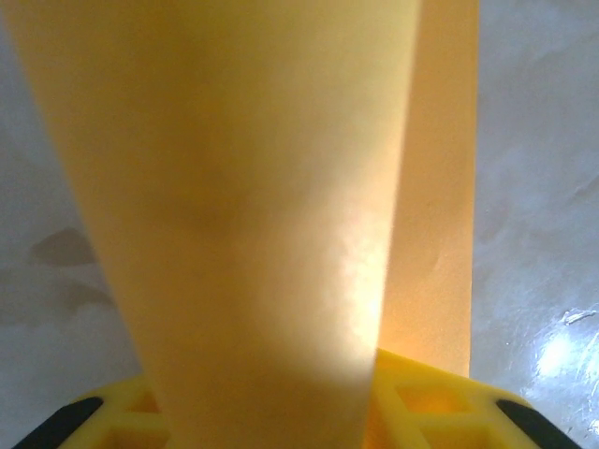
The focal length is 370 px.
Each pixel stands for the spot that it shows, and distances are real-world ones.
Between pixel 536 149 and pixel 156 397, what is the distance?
0.330 ft

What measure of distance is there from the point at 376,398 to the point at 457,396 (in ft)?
0.050

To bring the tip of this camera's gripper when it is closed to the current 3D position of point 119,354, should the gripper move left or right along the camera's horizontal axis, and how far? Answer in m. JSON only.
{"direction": "left", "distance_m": 0.038}

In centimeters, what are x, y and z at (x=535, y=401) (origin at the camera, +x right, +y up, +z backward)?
(8.7, -6.2, -13.0)

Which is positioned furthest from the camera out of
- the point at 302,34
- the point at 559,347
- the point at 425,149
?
the point at 559,347

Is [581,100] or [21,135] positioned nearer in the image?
[21,135]

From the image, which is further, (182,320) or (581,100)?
(581,100)

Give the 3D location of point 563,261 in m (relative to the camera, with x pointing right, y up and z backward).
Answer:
(0.078, -0.010, -0.105)

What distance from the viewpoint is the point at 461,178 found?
0.083 metres

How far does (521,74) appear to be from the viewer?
7.8cm

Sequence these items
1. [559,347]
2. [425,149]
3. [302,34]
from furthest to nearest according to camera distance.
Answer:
[559,347], [425,149], [302,34]

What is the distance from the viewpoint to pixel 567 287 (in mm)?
110

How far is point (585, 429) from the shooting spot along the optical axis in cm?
14.7

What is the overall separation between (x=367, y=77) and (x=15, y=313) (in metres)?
0.079

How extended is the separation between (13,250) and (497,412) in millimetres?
88

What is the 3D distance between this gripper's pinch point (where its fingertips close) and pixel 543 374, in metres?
0.092

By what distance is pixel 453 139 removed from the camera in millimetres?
79

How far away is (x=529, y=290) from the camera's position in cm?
10.6

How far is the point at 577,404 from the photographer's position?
0.456 ft

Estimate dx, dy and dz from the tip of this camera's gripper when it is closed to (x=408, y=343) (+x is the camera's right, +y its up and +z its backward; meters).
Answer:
(0.030, 0.003, -0.006)

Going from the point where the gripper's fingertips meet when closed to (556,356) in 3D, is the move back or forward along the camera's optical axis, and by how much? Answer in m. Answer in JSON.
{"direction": "forward", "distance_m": 0.029}

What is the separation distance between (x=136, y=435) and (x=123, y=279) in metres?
0.026

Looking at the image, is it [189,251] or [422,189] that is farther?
[422,189]

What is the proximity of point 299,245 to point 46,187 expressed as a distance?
0.044 m

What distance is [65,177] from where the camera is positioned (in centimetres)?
6.2

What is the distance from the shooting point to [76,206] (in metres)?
0.065

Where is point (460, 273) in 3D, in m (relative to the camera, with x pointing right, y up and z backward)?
(0.043, -0.012, -0.095)
